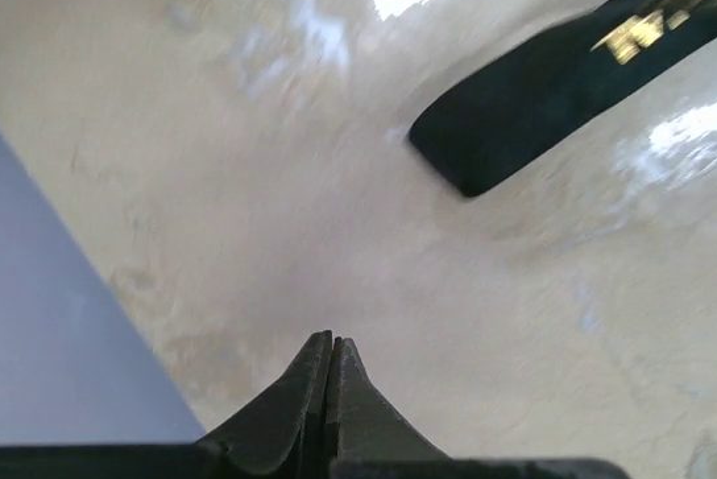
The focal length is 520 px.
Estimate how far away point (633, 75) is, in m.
0.141
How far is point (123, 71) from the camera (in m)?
0.192
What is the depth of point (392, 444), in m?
0.073
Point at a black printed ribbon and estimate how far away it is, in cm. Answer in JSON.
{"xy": [509, 112], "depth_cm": 15.2}
